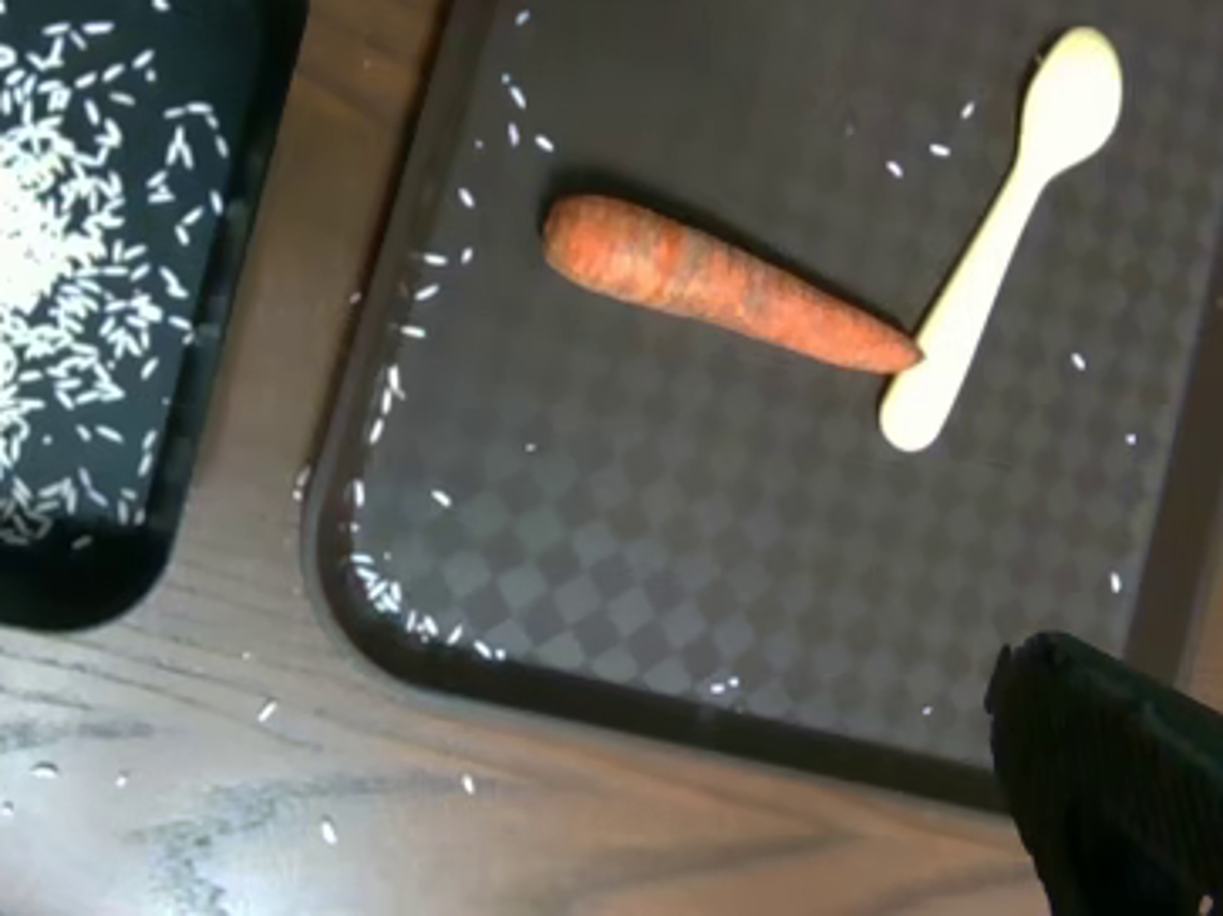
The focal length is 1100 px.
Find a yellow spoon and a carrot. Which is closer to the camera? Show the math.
Yellow spoon: at (1073, 95), depth ~ 37.1 cm
Carrot: at (648, 260), depth ~ 31.1 cm
Compare the depths: 31.1 < 37.1
Answer: carrot
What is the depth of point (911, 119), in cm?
35.8
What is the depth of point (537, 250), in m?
0.33
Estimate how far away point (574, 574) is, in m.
0.33
